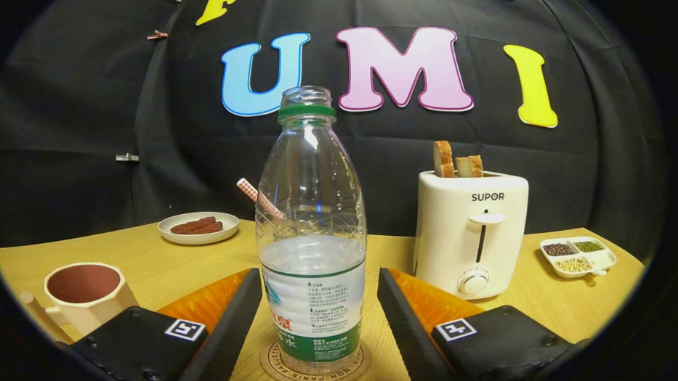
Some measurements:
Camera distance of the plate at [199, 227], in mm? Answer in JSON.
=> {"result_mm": 503}
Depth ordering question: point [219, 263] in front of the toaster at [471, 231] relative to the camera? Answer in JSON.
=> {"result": false}
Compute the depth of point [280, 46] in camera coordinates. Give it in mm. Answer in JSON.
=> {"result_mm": 593}
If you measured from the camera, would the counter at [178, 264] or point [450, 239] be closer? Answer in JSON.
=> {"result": "point [450, 239]"}
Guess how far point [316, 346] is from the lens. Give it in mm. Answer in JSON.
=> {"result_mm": 113}
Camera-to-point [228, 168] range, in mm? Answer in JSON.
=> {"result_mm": 702}
